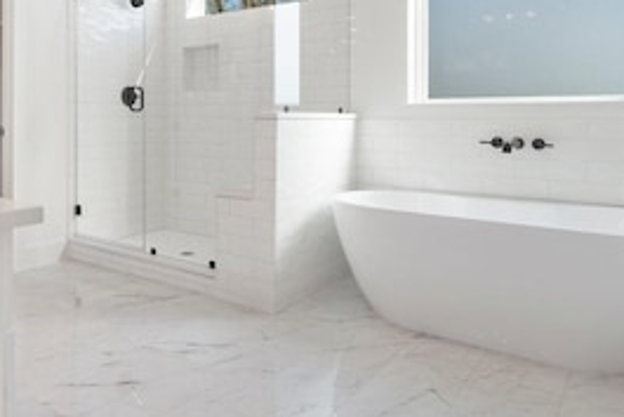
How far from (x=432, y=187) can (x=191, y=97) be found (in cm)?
167

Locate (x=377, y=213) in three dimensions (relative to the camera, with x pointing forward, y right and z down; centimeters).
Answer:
(279, 27, -1)

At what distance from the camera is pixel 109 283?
3403 mm

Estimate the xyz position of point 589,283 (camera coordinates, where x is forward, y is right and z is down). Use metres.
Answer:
(2.45, 0.98, 0.24)

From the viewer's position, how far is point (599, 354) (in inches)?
102

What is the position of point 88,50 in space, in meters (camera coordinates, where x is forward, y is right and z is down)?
(3.73, -1.57, -1.11)

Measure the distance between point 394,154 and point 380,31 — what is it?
29.7 inches

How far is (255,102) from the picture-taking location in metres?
3.51

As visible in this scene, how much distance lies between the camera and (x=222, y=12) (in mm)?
3695

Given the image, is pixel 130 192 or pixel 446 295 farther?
pixel 130 192

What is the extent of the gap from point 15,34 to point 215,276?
1.95m

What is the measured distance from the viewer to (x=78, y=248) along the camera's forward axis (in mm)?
3794

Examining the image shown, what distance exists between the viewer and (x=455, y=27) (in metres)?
3.53

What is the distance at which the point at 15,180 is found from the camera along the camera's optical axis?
11.2 ft

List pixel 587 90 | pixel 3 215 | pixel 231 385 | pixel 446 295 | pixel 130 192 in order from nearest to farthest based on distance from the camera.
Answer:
pixel 3 215, pixel 231 385, pixel 446 295, pixel 587 90, pixel 130 192

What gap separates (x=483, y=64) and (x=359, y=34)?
2.44 feet

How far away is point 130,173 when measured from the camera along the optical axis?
404cm

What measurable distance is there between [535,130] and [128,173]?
259 centimetres

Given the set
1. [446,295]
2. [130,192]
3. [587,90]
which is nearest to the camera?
[446,295]

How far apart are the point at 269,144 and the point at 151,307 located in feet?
3.46

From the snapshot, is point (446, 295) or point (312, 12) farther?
point (312, 12)

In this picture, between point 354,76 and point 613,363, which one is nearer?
point 613,363

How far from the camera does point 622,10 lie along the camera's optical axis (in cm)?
313
